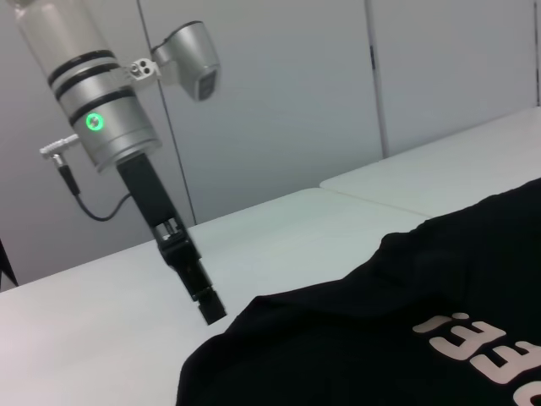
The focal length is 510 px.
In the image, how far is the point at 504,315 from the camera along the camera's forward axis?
1.408 ft

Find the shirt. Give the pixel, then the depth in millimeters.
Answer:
[380, 339], 428 millimeters

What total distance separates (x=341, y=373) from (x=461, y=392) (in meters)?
0.09

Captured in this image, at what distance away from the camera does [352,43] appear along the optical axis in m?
0.95

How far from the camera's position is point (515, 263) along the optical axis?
505 mm

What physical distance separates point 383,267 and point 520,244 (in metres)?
0.15

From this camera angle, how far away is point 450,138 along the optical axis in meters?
1.05

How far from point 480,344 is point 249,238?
386 mm

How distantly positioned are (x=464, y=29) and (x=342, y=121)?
12.68 inches

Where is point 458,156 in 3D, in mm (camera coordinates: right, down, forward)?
(322, -84, 907)

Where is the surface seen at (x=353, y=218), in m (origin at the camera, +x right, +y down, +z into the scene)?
(0.110, 0.020, 0.720)

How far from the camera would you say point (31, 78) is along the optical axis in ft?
2.63

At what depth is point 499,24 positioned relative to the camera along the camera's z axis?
106.9 centimetres

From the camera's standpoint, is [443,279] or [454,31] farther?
[454,31]

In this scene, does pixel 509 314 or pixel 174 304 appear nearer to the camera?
pixel 509 314

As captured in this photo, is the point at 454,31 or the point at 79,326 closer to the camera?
the point at 79,326

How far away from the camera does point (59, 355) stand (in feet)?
1.71

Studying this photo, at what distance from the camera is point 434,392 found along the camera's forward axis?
0.36 m
